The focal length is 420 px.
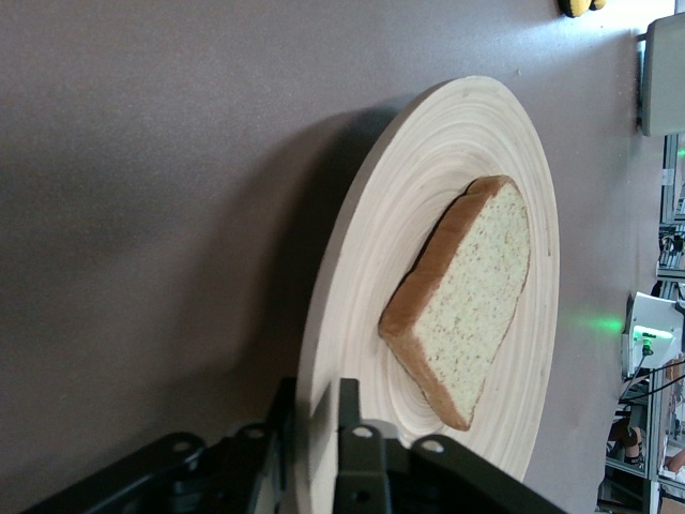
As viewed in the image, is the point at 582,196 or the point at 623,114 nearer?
the point at 582,196

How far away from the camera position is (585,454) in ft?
2.42

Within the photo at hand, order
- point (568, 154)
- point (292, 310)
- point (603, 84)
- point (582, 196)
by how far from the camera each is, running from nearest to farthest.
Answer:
1. point (292, 310)
2. point (568, 154)
3. point (582, 196)
4. point (603, 84)

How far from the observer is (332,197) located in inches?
8.04

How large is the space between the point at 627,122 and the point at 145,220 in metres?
1.01

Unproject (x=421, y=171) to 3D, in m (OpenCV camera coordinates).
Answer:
(0.036, -0.043, 0.197)

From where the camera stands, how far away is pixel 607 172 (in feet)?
2.40

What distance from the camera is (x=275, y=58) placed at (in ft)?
0.57

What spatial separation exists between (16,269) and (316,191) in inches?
4.65

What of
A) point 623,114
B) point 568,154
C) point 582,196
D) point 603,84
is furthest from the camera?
point 623,114

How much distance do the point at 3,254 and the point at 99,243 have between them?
0.02m

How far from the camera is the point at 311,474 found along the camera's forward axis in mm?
129

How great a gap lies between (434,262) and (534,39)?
0.32 meters

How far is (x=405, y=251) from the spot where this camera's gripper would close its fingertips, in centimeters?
9.1

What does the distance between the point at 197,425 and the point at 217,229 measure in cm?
7.4

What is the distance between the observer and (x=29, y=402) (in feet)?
0.38

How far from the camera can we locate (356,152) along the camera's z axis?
215 mm

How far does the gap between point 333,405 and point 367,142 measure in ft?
0.46

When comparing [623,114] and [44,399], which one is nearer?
[44,399]

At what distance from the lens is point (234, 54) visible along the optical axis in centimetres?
15.8

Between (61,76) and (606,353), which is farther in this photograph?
(606,353)

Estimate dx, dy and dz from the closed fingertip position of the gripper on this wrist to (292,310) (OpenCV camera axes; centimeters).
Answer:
(-1.4, -4.0, 2.5)

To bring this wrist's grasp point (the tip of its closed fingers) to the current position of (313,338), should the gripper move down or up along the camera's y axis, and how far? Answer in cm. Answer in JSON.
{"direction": "up", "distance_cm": 3.8}

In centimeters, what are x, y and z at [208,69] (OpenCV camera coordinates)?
(-5.0, -7.0, 15.0)

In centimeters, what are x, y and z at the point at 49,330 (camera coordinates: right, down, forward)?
(-8.5, 2.0, 11.8)

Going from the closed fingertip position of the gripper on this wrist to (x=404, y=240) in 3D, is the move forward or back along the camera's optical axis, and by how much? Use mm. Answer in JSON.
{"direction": "forward", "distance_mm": 42}

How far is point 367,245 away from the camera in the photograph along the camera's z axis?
0.16 meters
